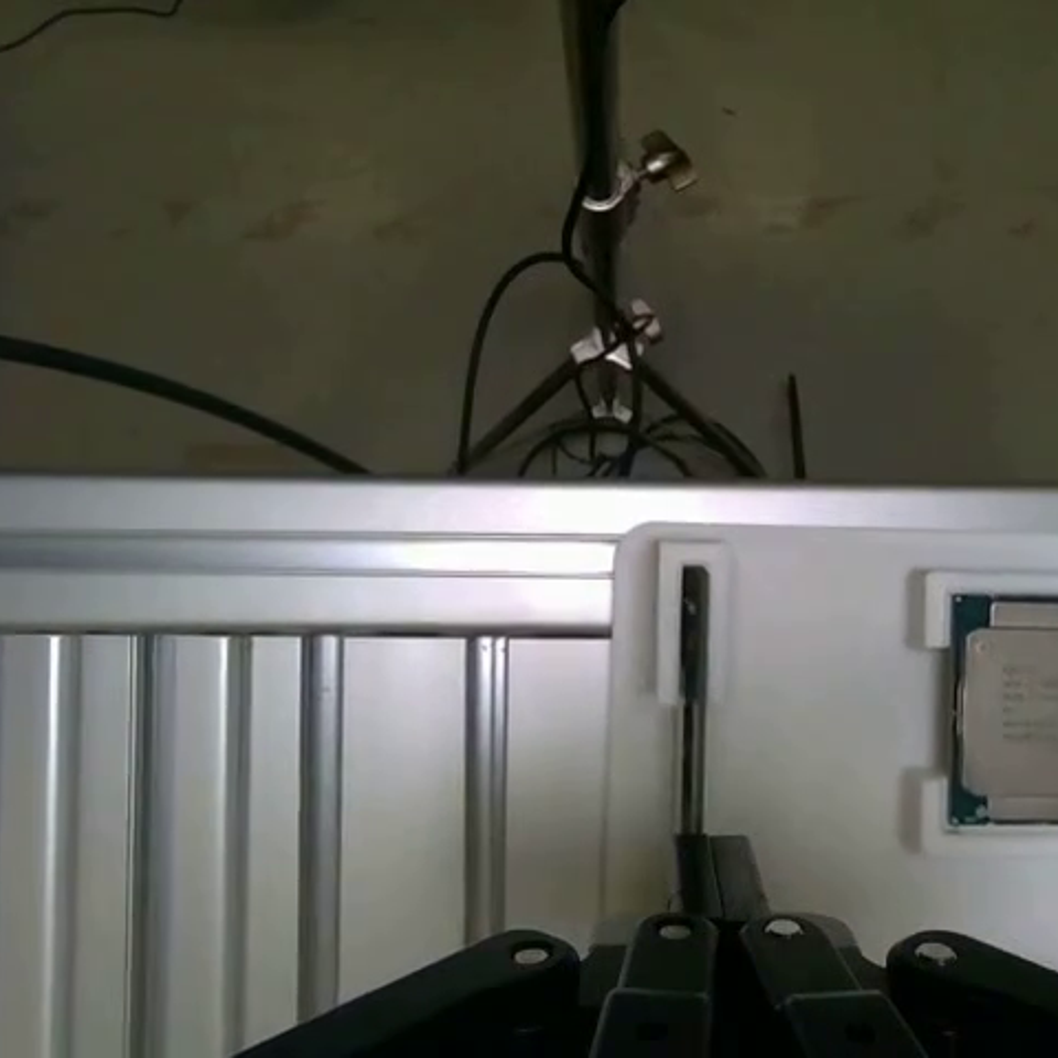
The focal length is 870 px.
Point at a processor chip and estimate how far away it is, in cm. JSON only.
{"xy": [1050, 671], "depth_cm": 19.5}
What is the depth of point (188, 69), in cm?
107.0
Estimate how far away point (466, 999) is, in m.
0.091
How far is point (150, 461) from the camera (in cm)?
104.0
